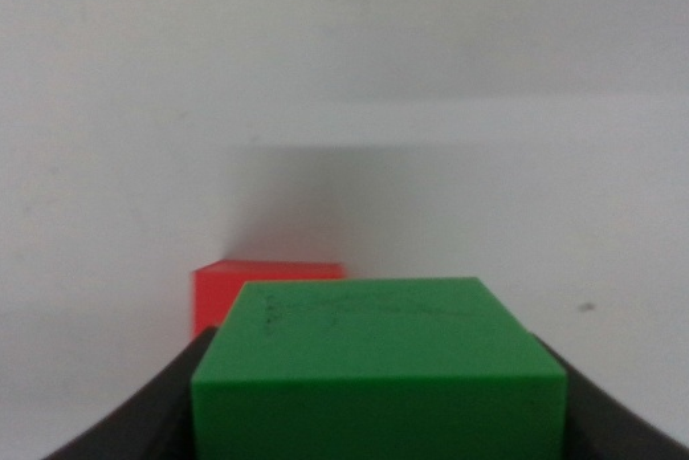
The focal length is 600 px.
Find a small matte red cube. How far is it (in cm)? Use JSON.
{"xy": [220, 279], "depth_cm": 20.7}
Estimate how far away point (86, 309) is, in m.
0.25
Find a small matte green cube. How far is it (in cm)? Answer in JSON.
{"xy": [371, 369], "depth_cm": 8.6}
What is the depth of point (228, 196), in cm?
24.5
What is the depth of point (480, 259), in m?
0.25
